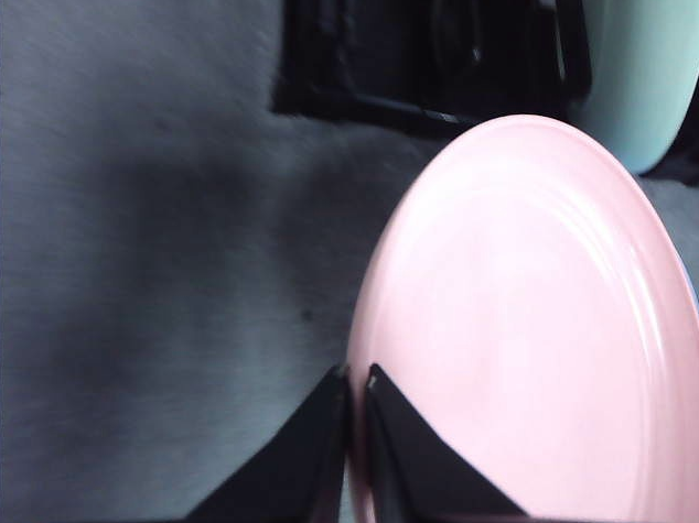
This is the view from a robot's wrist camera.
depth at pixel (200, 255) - 249 millimeters.
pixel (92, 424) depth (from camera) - 216 millimeters.
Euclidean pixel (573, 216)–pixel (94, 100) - 229 millimeters.
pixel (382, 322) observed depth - 153 millimeters.
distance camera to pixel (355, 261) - 281 millimeters.
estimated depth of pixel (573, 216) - 216 millimeters.
